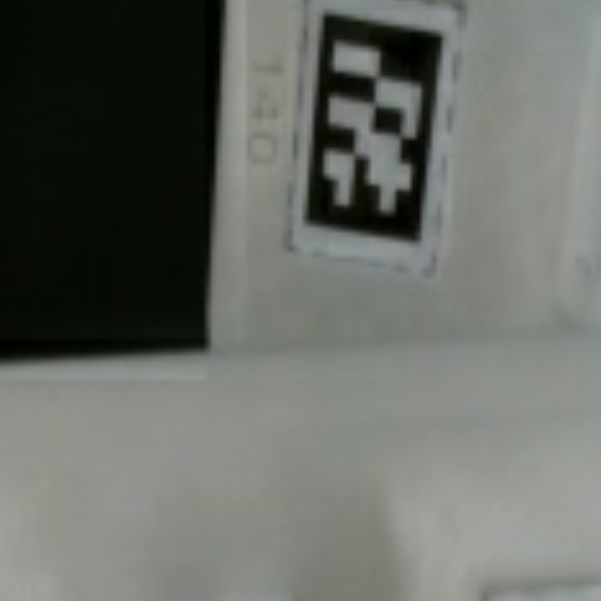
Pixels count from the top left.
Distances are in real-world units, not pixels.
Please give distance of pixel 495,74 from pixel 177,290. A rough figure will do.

about 0.06m

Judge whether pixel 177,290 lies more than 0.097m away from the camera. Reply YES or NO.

YES

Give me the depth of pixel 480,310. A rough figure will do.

about 0.15m

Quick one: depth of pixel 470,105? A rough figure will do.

about 0.14m

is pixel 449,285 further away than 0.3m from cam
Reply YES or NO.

NO

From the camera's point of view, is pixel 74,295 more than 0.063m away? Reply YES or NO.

YES

